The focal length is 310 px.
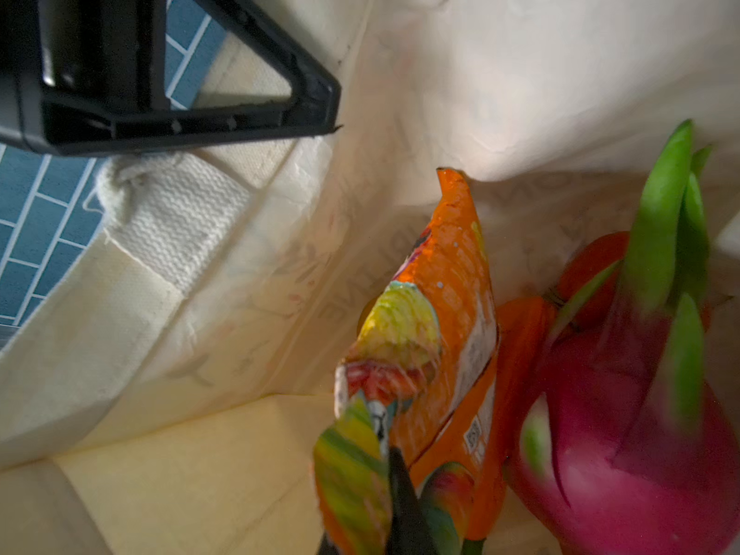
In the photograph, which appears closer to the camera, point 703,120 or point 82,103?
point 82,103

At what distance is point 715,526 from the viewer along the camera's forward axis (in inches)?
4.54

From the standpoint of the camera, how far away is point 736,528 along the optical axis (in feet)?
0.402

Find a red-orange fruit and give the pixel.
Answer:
[592, 274]

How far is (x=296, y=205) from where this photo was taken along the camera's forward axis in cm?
12.6

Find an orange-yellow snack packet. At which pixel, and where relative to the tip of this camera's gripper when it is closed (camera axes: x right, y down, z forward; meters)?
(449, 287), offset (0.029, -0.050, 0.020)

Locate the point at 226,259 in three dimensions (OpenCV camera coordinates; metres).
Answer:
(-0.054, -0.006, 0.118)

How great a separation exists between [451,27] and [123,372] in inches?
6.29

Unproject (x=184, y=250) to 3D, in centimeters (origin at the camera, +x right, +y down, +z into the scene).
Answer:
(-6.3, -0.8, 10.7)

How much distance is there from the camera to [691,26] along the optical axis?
0.089 meters

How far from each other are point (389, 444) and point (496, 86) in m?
0.118

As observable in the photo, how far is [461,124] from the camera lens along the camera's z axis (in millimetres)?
134

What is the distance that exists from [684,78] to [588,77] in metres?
0.033

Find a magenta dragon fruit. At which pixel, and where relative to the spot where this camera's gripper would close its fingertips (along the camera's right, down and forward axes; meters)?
[630, 431], offset (0.104, 0.003, 0.029)

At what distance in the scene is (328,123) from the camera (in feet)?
0.340

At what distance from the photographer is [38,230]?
49.7 centimetres

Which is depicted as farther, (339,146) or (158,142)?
(339,146)

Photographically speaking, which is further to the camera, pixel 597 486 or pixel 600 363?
pixel 600 363

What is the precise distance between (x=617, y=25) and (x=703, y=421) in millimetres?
136

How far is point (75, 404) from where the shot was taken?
0.343ft
